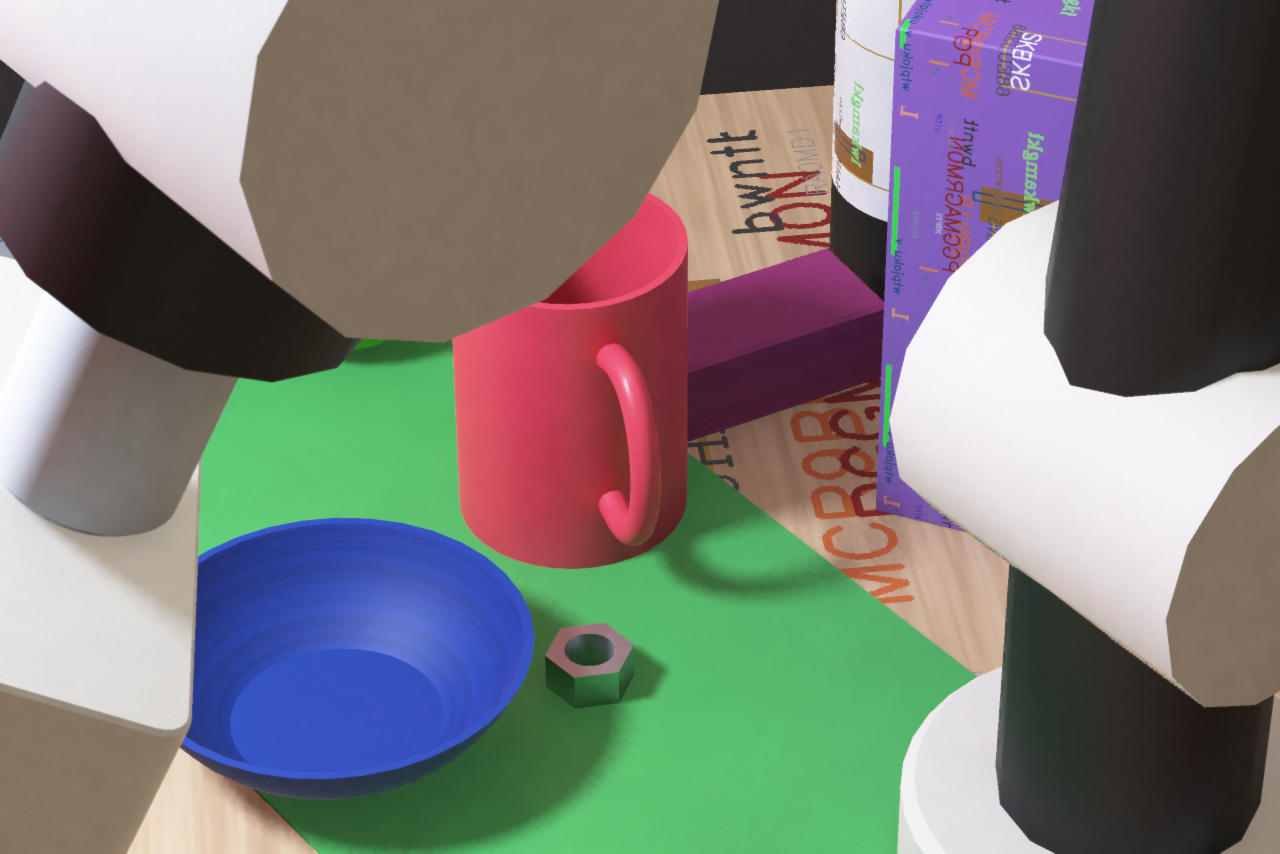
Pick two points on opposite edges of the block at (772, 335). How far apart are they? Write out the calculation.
Actual size ≈ 5.2 cm
Endpoints: (752, 272), (796, 405)
Apparent size = √((796 - 752)² + (405 - 272)²) = 140 px
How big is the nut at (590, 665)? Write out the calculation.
Actual size ≈ 2.9 cm
Endpoints: (545, 668), (633, 663)
Apparent size = √((633 - 545)² + (668 - 663)²) = 88 px
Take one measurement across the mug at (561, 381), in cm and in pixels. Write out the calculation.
Actual size ≈ 7.9 cm
Endpoints: (454, 381), (687, 381)
Apparent size = 687 - 454 = 233 px
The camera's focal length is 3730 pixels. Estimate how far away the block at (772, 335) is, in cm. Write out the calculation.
Depth = focal length × actual size / apparent size = 3730 × 5.2 / 140 = 138.5 cm
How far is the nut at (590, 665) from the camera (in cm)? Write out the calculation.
Depth = focal length × actual size / apparent size = 3730 × 2.9 / 88 = 122.9 cm
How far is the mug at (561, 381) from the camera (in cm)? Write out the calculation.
Depth = focal length × actual size / apparent size = 3730 × 7.9 / 233 = 126.5 cm
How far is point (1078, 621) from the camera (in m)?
1.059
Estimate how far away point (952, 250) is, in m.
1.229
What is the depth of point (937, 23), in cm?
119.1
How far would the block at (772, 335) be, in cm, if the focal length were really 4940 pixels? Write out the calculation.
Depth = focal length × actual size / apparent size = 4940 × 5.2 / 140 = 183.5 cm
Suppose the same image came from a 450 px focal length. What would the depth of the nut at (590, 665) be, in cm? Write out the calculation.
Depth = focal length × actual size / apparent size = 450 × 2.9 / 88 = 14.8 cm
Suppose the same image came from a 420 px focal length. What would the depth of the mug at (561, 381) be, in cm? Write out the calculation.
Depth = focal length × actual size / apparent size = 420 × 7.9 / 233 = 14.2 cm
